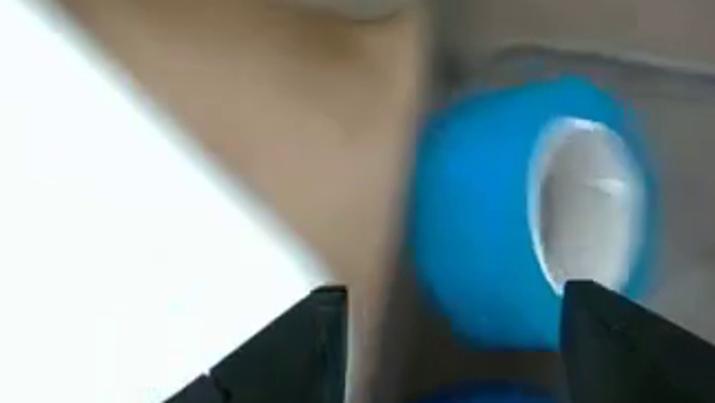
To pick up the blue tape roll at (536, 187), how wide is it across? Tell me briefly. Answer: About 60 millimeters.
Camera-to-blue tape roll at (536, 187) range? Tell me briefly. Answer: 168 millimeters, roughly.
